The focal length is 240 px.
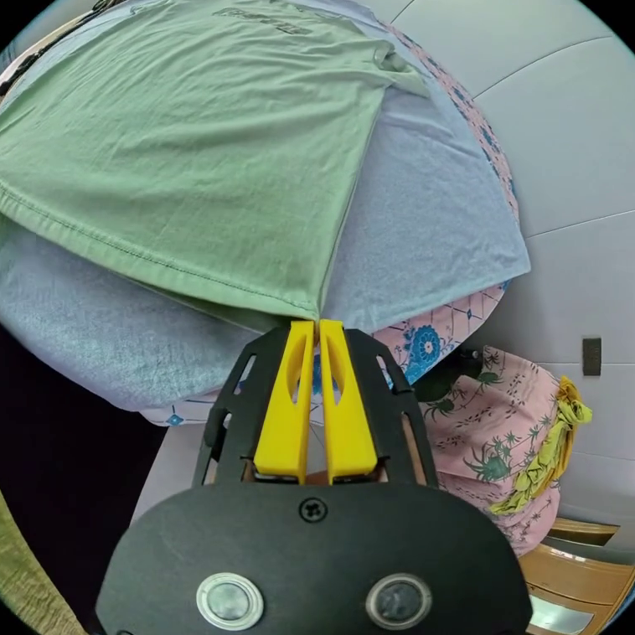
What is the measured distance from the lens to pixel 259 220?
0.686ft

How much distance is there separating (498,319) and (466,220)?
3.418 feet

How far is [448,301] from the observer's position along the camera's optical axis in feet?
1.03

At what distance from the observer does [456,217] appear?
1.162 ft

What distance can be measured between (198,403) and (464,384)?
1141 millimetres

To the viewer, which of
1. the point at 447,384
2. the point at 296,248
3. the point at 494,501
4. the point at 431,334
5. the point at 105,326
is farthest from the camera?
the point at 447,384

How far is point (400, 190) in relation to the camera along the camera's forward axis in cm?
30.1

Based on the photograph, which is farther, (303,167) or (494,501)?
(494,501)

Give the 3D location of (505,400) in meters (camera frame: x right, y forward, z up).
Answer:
(0.803, 0.770, -0.339)

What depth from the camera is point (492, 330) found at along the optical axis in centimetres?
114.9

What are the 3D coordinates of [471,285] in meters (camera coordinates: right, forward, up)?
(0.259, 0.347, 0.057)

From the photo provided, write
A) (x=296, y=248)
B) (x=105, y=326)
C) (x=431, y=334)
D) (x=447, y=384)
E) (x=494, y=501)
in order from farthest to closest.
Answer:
(x=447, y=384), (x=494, y=501), (x=431, y=334), (x=296, y=248), (x=105, y=326)

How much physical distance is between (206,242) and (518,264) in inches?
25.62

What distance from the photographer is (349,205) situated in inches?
9.95

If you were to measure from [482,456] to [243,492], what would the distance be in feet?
3.53

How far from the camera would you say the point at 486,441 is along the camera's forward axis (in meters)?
0.71

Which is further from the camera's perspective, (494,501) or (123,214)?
(494,501)

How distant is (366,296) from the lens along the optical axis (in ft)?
0.84

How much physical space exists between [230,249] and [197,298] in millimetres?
52

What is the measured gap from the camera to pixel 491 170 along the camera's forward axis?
18.13 inches

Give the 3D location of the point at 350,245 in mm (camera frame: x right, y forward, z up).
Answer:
(37, 255, 80)

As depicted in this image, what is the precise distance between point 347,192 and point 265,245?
120 mm
